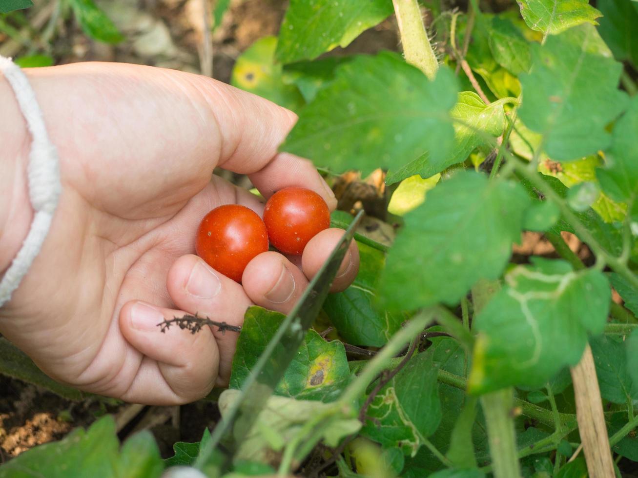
The real width of the green leaf seen at (376, 118) is roughly 3 centimeters.
A grasp on the red cherry tomato seen at (231, 239) requires a jaw opening of about 2 centimeters.
The image puts the green leaf seen at (376, 118) at a depth of 21 centimeters.
From the lens, the plant stem seen at (384, 357) is about 21 centimeters away.
